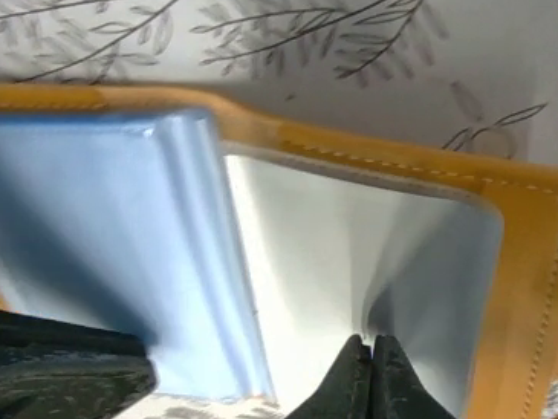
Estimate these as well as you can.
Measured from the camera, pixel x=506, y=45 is 11.8 cm away.
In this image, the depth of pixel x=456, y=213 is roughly 12.6 cm.
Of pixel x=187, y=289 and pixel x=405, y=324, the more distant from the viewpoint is pixel x=187, y=289.
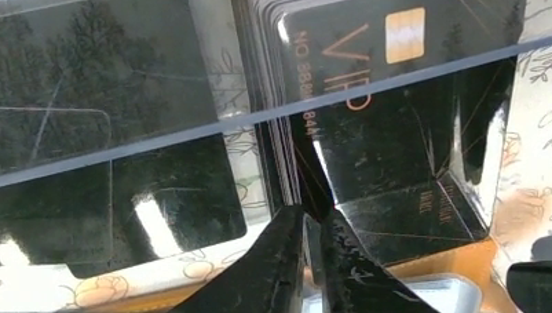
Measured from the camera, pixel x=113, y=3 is 13.1 cm away.
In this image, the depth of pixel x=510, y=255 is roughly 24.0 cm.
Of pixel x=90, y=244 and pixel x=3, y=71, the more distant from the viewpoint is pixel x=90, y=244.
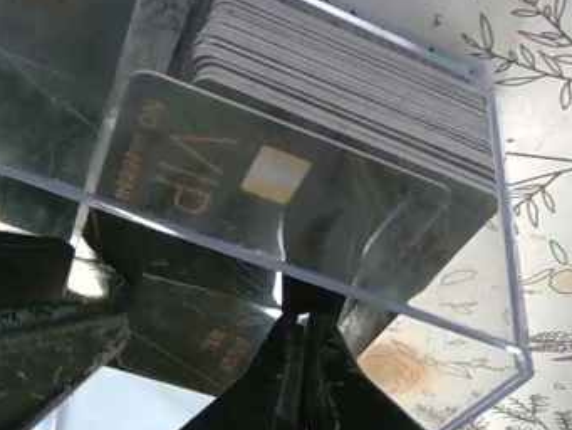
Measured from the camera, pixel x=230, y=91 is 11.1 cm away.
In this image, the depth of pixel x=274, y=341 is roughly 12.6 cm.
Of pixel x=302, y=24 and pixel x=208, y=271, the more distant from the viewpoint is pixel x=208, y=271.
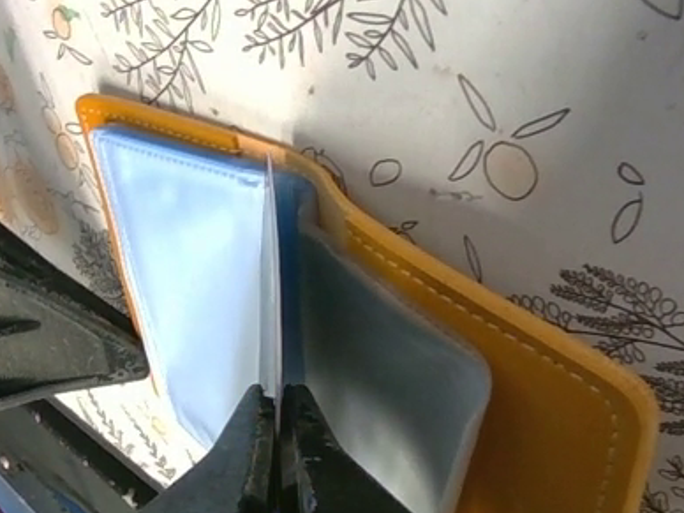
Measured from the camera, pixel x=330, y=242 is 14.6 cm away.
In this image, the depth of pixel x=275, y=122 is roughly 15.3 cm.
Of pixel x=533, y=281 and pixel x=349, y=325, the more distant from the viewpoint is pixel x=349, y=325.
